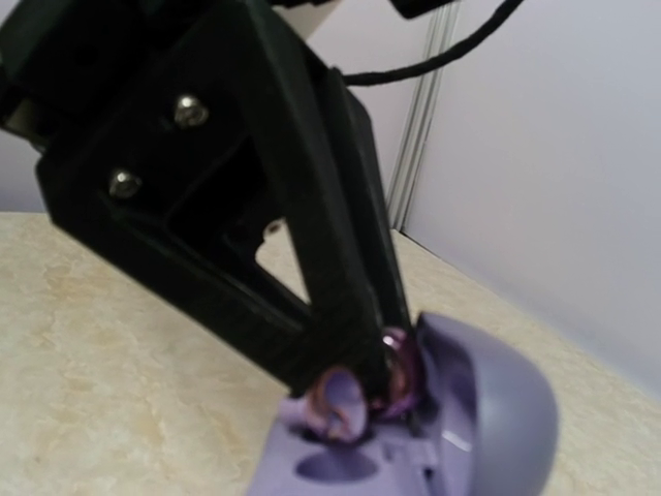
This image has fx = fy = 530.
Q: the spot at [598, 45] or the spot at [311, 148] nearer to camera
Tell me briefly.
A: The spot at [311, 148], by the look of it.
Q: How much larger is the depth of the spot at [640, 409] than that of the spot at [138, 117]? Tell me briefly.
A: About 15.7 inches.
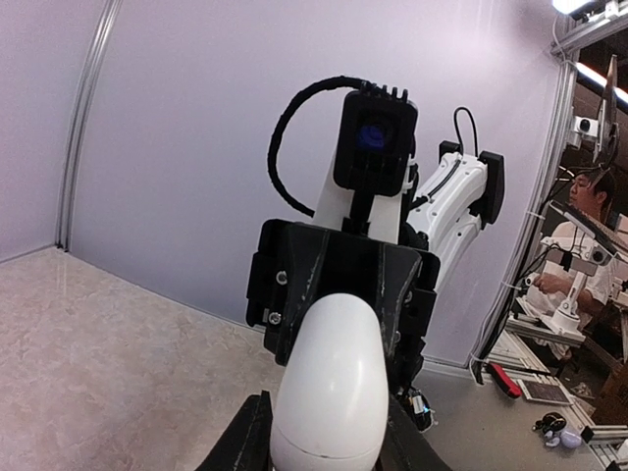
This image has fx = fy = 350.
Q: the spot at [53, 327] or the spot at [449, 359] nearer to camera
Tell me briefly.
A: The spot at [53, 327], by the look of it.
Q: How much larger is the depth of the spot at [247, 109] than that of the spot at [307, 326]? Tell me briefly.
A: About 21.4 inches.
